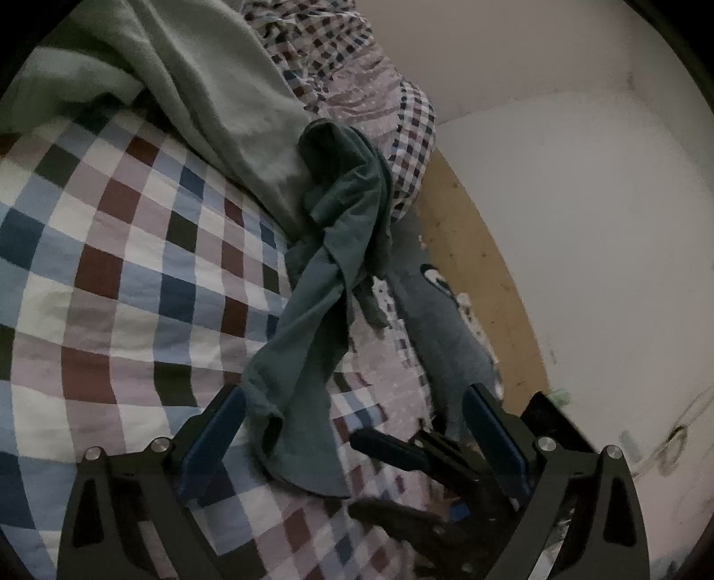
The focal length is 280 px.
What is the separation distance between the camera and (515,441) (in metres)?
0.065

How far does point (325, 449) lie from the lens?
171 mm

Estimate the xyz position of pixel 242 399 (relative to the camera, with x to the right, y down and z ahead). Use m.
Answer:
(-0.044, 0.036, 0.101)

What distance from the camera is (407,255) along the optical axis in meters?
0.788

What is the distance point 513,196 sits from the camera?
97.9 centimetres

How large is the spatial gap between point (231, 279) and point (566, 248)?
1197 mm

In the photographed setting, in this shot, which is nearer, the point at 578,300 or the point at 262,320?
the point at 262,320

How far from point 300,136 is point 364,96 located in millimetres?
484

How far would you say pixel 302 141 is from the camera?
0.262 m

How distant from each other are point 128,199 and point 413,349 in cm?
62.3

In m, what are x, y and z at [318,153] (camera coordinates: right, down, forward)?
(-0.037, -0.177, 0.276)

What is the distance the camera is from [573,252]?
83.4 centimetres

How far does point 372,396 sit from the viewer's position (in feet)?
1.004

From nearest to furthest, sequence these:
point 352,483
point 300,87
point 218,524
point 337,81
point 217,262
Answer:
point 218,524 < point 217,262 < point 352,483 < point 300,87 < point 337,81

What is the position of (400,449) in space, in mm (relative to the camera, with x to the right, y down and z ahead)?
(28, 81, 142)

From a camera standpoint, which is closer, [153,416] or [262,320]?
[153,416]

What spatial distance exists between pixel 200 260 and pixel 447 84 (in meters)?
1.459

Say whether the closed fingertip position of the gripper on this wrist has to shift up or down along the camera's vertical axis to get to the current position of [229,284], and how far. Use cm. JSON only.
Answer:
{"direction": "up", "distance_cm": 5.1}

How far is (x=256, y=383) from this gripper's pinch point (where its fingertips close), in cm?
4.9

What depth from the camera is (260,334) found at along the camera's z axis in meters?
0.183

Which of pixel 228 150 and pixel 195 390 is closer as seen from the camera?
pixel 195 390

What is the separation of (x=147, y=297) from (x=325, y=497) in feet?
0.519

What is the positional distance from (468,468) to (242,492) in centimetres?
14.1

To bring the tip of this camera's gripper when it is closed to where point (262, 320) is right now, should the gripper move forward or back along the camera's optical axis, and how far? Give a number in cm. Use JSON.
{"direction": "forward", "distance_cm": 6.0}

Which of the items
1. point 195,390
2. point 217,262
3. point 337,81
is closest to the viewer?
point 195,390

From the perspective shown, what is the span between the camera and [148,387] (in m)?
0.089

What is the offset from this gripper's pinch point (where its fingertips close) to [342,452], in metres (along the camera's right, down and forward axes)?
(-0.007, 0.077, 0.064)
